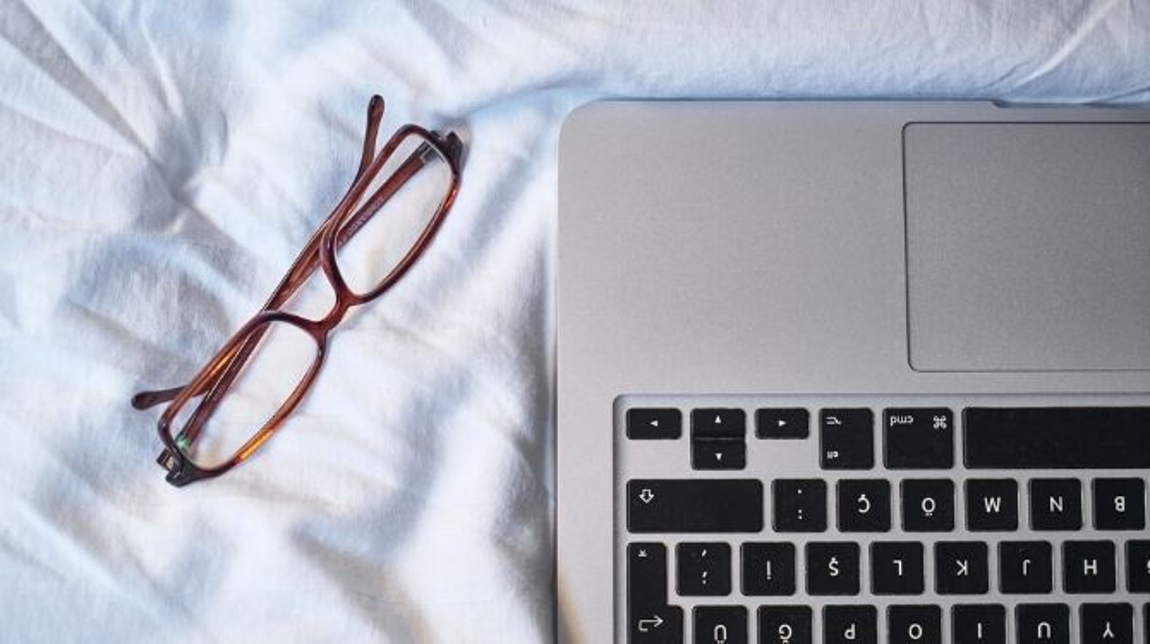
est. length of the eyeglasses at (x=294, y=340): 5 inches
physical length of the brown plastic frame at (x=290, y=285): 5 inches
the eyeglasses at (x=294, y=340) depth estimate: 23 inches
